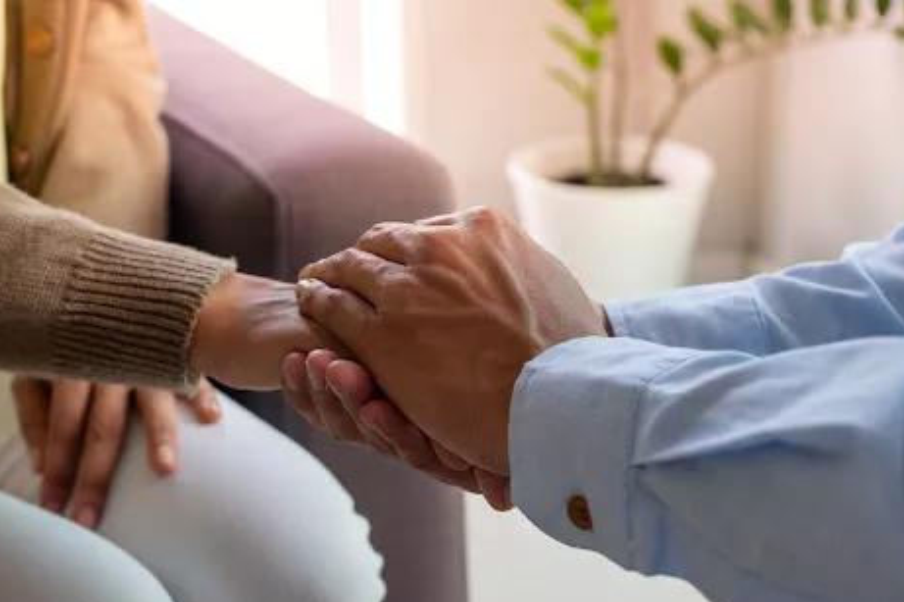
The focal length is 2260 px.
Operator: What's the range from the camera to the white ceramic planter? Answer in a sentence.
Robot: The range from the camera to the white ceramic planter is 2.36 m.
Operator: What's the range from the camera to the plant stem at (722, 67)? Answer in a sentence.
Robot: The range from the camera to the plant stem at (722, 67) is 2.40 m.
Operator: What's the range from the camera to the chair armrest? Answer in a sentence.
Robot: The range from the camera to the chair armrest is 1.49 m.
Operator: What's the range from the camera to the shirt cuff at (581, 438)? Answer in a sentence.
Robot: The range from the camera to the shirt cuff at (581, 438) is 1.10 m.
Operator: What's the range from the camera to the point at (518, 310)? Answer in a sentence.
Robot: The range from the camera to the point at (518, 310) is 1.22 m.
